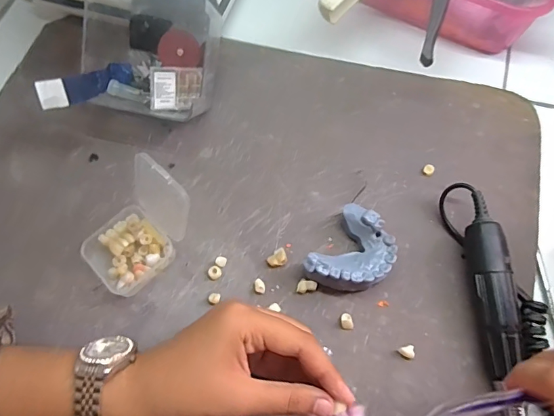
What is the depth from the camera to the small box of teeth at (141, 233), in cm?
31.3
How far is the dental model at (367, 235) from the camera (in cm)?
31.9
